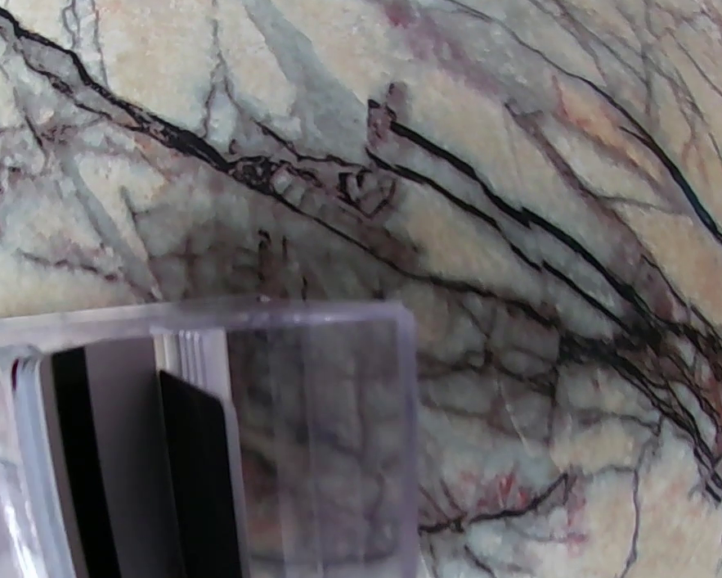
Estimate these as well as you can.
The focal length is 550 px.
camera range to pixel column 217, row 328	15 cm
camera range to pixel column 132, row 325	15 cm
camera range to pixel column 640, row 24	18 cm
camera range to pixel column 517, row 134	17 cm
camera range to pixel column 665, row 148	18 cm
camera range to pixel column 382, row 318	16 cm
